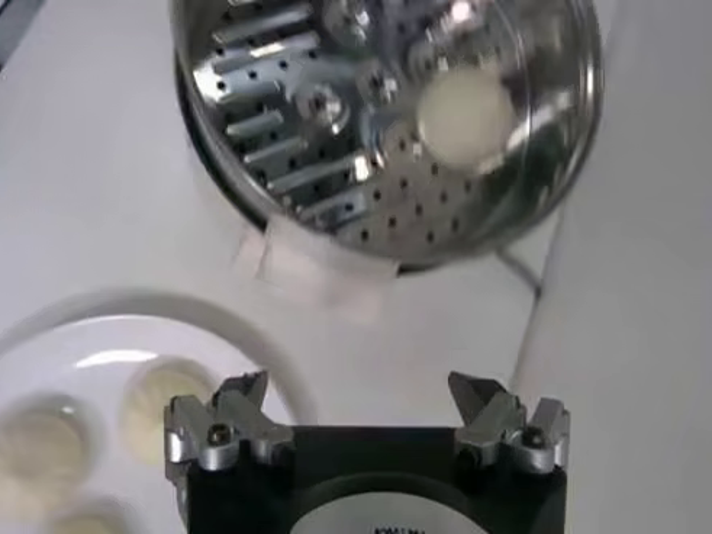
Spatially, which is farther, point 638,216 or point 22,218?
point 638,216

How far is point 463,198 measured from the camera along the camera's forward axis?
389mm

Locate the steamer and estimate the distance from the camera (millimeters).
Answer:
(305,160), 348 millimeters

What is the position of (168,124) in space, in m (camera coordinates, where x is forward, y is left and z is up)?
(0.465, 0.184, 0.140)

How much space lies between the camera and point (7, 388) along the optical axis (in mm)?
375

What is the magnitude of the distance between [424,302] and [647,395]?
223 mm

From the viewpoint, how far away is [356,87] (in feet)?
1.20

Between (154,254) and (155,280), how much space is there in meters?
0.03

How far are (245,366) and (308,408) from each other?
8.1 cm

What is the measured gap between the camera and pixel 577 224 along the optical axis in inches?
23.22

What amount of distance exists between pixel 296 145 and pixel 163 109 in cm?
20.1

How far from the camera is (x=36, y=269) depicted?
412 millimetres

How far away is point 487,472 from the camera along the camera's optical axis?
14.7 cm

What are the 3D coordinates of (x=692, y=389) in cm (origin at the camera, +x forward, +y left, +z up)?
(42.3, -29.1, -10.6)

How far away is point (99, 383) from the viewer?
40.6 cm

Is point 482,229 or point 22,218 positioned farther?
point 22,218

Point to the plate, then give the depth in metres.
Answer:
(42, 348), 0.383 metres

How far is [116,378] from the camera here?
0.41 m

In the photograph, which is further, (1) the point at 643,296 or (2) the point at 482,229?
(1) the point at 643,296
